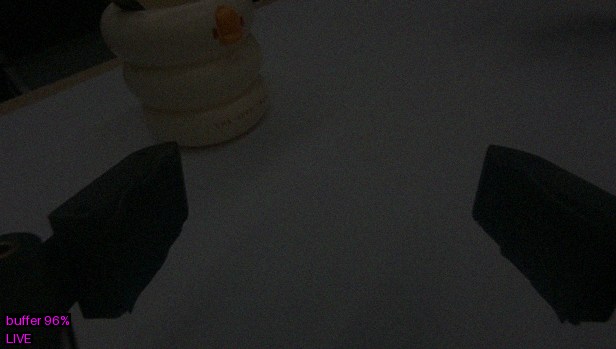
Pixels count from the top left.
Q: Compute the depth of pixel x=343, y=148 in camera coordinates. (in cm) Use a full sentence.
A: In this image, the depth of pixel x=343, y=148 is roughly 24 centimeters.
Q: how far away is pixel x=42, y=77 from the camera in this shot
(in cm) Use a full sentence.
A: From the look of it, pixel x=42, y=77 is 138 centimeters from the camera.
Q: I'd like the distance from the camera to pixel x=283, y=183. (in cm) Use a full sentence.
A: From the look of it, pixel x=283, y=183 is 21 centimeters from the camera.
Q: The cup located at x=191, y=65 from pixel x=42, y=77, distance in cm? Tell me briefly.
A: Straight-line distance, the cup located at x=191, y=65 to pixel x=42, y=77: 162 centimeters.
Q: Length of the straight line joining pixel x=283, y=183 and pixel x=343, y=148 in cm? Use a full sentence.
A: The direct distance between pixel x=283, y=183 and pixel x=343, y=148 works out to 5 centimeters.
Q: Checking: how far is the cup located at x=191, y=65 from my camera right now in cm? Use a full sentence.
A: The scene depth at the cup located at x=191, y=65 is 21 centimeters.
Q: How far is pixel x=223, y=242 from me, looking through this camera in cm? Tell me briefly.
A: The z-distance from the camera to pixel x=223, y=242 is 18 centimeters.
